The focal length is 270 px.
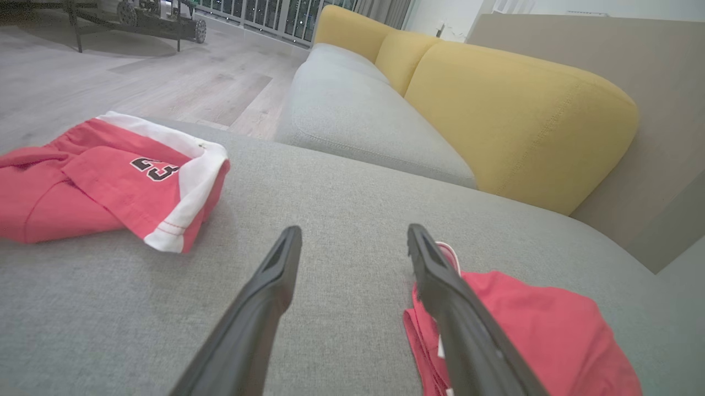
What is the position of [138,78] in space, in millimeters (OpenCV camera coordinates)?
(-1164, -706, 1396)

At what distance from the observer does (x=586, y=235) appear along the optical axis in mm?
564

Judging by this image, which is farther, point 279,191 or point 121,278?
point 279,191

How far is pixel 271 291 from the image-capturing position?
7.7 cm

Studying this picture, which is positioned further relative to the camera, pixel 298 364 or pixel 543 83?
pixel 543 83

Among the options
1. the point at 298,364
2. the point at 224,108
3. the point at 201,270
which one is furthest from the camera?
the point at 224,108

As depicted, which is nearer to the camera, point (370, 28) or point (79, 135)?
point (79, 135)

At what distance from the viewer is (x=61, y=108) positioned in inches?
38.22

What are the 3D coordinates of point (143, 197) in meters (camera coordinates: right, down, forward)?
(-0.172, -0.010, 0.214)

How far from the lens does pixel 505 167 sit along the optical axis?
0.764 meters

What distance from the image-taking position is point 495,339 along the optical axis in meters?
0.061

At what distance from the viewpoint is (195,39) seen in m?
2.434

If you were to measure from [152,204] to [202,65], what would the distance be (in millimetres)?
2224

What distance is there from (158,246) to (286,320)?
100mm

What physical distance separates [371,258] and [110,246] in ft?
0.724

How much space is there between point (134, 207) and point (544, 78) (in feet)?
3.020

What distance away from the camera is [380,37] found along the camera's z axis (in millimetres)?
2560

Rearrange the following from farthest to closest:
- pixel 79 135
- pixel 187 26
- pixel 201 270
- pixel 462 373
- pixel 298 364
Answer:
pixel 187 26
pixel 79 135
pixel 201 270
pixel 298 364
pixel 462 373

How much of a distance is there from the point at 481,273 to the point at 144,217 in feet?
1.110

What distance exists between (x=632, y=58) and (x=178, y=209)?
1.207m

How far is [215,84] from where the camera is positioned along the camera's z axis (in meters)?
1.706

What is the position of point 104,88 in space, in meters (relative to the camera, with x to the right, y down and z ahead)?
(-1.168, -0.569, 1.197)

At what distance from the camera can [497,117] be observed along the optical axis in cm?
81.9
